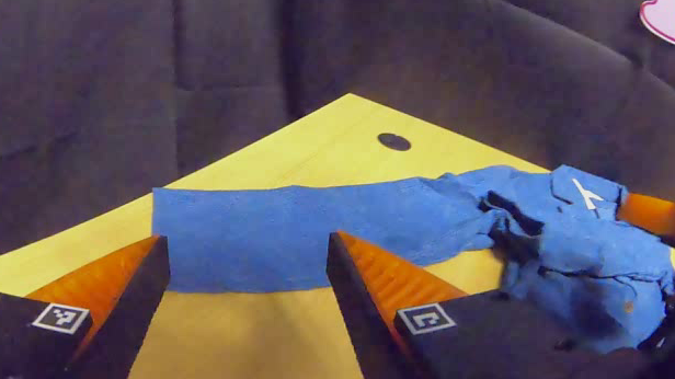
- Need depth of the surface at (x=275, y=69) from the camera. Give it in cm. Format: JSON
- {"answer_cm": 67.0}
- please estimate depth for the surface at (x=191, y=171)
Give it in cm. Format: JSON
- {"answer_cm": 73.5}
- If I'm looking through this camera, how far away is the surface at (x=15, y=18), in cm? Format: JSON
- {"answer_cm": 29.7}
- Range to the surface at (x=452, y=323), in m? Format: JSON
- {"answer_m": 0.087}
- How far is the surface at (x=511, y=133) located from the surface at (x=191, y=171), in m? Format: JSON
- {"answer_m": 0.661}
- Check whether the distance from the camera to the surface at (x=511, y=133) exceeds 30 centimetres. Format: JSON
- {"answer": true}
